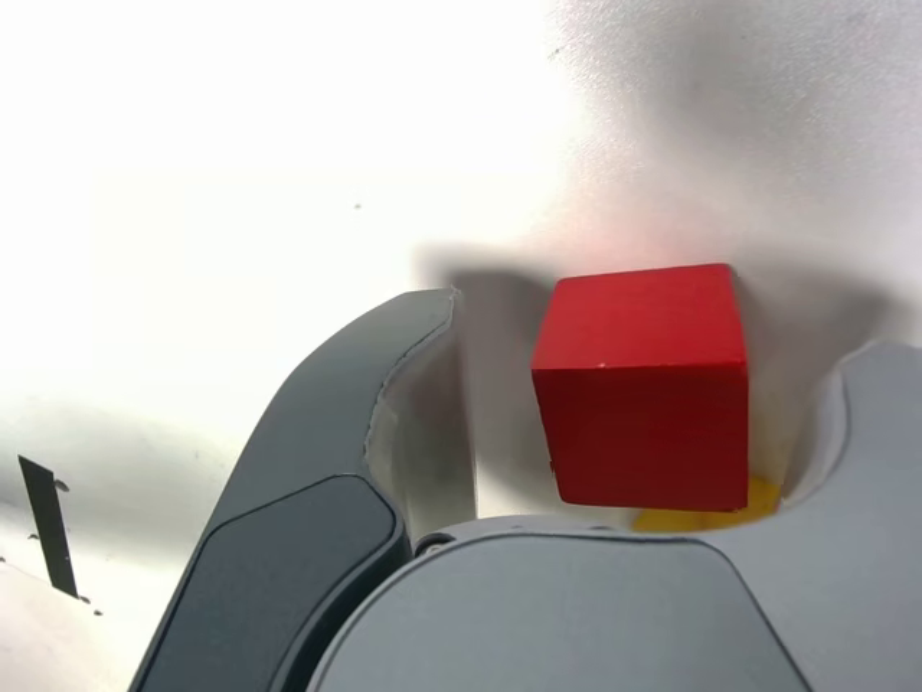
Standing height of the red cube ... 41 millimeters
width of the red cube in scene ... 39 millimeters
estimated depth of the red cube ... 107 millimeters
